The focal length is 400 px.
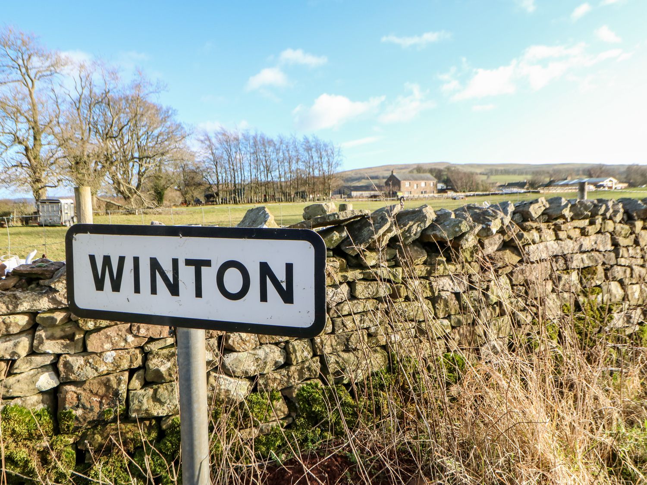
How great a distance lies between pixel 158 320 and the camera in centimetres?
104

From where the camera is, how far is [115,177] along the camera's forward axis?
2212cm

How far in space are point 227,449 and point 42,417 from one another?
4.21 ft

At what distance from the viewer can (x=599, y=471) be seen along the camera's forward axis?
211cm

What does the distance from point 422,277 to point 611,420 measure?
1633 mm

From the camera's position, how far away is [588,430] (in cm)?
226

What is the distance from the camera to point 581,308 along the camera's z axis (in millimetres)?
4398

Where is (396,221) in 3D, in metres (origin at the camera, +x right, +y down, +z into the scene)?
(0.62, -0.18, 3.39)

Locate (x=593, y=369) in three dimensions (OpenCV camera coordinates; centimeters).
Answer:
(185, 87, 275)

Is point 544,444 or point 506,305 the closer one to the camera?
point 544,444

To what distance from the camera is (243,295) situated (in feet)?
3.27

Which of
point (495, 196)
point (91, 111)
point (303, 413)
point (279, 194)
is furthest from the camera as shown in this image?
point (91, 111)

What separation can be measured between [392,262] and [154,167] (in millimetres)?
24333

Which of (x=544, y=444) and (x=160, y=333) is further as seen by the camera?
(x=160, y=333)

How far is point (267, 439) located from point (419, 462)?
1.28 m

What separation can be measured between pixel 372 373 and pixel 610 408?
64.5 inches

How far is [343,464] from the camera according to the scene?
260 centimetres

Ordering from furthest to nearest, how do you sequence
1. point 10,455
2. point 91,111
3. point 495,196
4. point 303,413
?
point 91,111
point 495,196
point 303,413
point 10,455

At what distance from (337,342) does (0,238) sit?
15.2 m

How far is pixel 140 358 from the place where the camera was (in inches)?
109

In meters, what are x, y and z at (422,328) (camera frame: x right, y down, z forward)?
(0.74, 0.65, 3.01)

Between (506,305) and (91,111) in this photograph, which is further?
(91,111)

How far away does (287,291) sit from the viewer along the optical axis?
971mm
